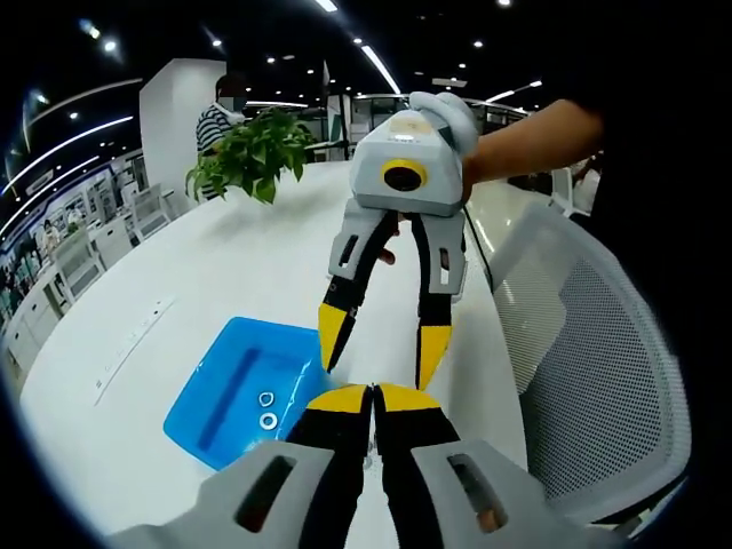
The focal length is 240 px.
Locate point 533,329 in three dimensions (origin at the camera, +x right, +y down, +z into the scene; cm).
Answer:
(22.2, 7.3, 27.1)

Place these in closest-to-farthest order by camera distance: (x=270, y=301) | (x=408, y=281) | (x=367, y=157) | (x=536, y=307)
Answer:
(x=367, y=157), (x=536, y=307), (x=270, y=301), (x=408, y=281)

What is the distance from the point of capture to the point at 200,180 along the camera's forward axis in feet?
1.640

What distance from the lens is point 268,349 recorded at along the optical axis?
0.267m

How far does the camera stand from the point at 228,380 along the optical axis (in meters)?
0.227

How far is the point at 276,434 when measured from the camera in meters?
0.186

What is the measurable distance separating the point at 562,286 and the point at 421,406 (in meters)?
0.296

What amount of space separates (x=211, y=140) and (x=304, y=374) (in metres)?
1.559

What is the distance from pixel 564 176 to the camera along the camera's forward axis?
4.894ft

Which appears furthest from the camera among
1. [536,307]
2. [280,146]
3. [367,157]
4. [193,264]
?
[280,146]

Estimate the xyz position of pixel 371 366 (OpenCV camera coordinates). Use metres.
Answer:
(0.000, 0.103, 0.264)

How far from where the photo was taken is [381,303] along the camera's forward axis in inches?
13.97

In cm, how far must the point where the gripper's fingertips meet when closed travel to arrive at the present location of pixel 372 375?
14.6

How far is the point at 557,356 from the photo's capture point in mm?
214

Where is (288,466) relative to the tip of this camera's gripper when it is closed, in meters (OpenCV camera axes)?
(-0.027, -0.004, -0.065)

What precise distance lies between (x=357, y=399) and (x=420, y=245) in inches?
4.89

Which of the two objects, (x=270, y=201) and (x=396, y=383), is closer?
(x=396, y=383)

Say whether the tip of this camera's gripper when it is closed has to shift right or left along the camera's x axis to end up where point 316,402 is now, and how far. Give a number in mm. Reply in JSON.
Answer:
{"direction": "left", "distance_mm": 26}

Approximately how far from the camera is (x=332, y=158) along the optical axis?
2179mm

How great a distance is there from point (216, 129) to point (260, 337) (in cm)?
150.4

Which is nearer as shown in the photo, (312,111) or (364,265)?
(364,265)

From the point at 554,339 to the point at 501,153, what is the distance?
0.230 meters

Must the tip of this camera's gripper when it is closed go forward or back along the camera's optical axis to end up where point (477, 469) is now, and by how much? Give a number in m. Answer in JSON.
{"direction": "back", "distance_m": 0.073}

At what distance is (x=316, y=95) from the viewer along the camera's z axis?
13.620ft

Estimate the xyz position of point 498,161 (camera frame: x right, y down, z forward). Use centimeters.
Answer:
(13.9, -12.6, 21.8)

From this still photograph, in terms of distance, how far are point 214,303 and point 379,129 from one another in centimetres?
38.5

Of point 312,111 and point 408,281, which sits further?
point 312,111
